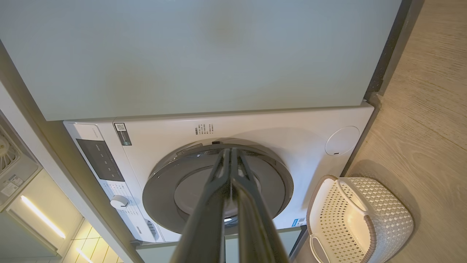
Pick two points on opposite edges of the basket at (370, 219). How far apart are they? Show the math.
Real span: about 31.3 cm
Endpoints: (307, 219), (412, 219)
Span in pixels = 412 - 307 = 105 px
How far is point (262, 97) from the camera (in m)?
0.424
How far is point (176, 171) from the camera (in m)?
0.476
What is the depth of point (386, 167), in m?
0.487
